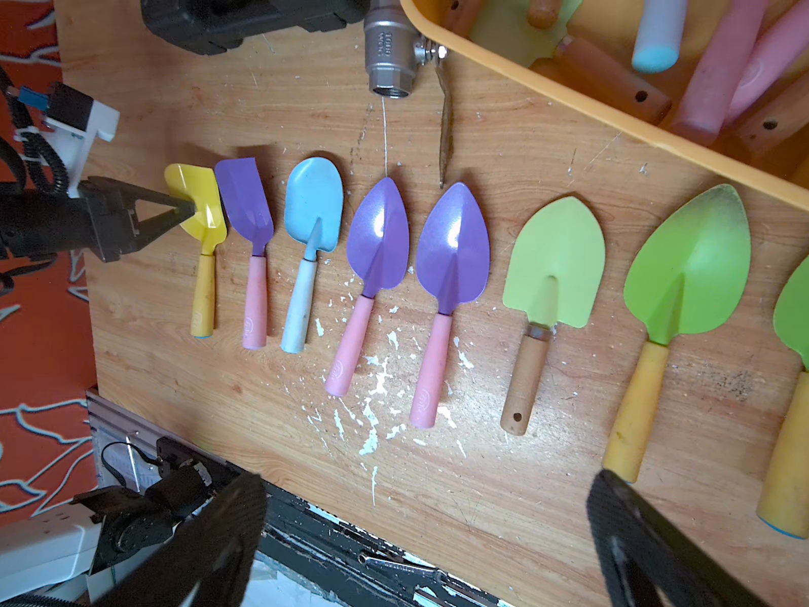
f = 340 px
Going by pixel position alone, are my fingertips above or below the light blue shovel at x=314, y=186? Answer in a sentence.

In the shot, the fingertips are below the light blue shovel at x=314, y=186.

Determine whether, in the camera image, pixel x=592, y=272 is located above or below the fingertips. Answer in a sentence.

Pixel x=592, y=272 appears above the fingertips in the camera image.

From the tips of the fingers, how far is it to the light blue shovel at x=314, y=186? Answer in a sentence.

The separation between the fingertips and the light blue shovel at x=314, y=186 measures 32.9 cm.

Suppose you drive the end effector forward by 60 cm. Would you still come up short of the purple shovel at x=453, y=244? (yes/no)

No.

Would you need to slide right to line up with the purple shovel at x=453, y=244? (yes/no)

Yes.

